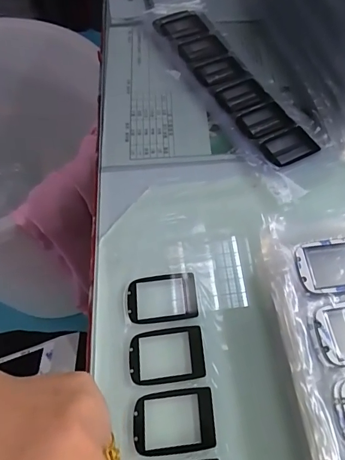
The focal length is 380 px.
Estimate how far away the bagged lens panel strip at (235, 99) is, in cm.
40.8
